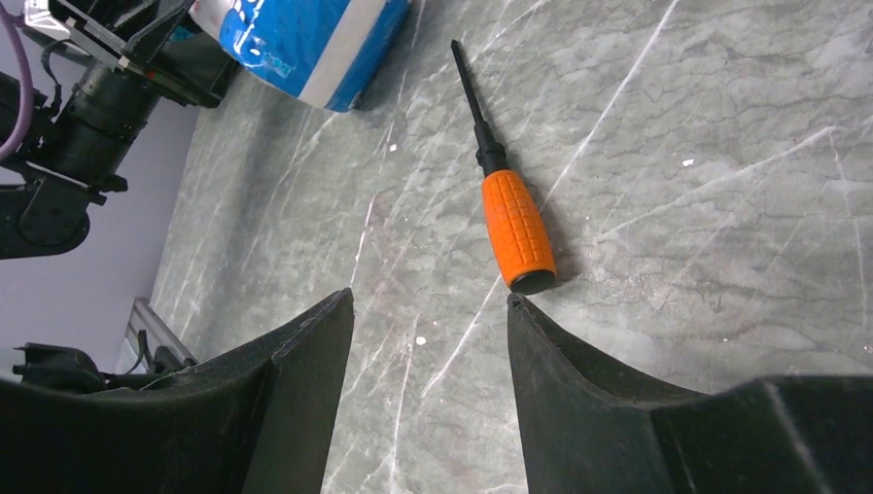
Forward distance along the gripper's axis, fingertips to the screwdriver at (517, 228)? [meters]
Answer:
0.058 m.
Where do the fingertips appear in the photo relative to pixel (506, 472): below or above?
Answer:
Above.
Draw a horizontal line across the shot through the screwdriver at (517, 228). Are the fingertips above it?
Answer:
No.
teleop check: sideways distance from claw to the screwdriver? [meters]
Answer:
Right 0.039 m.
